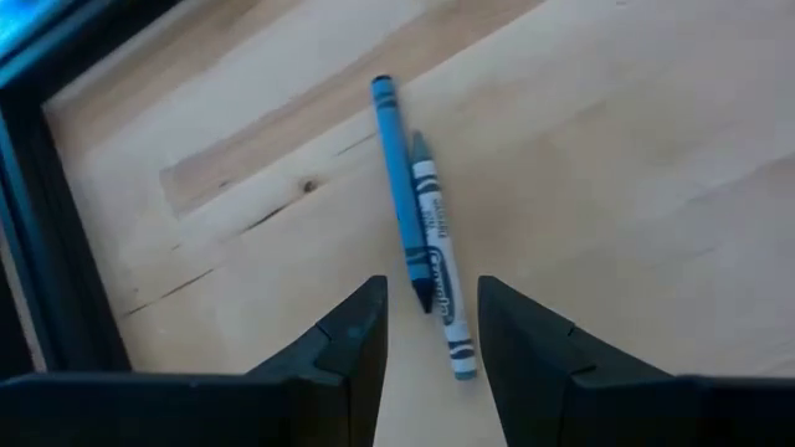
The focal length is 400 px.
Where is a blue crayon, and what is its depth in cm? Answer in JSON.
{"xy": [400, 174], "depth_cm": 15.1}
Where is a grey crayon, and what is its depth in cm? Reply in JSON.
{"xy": [437, 255], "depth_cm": 14.7}
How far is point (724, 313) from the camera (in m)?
0.129
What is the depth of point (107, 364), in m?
0.177
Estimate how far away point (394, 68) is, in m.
0.159
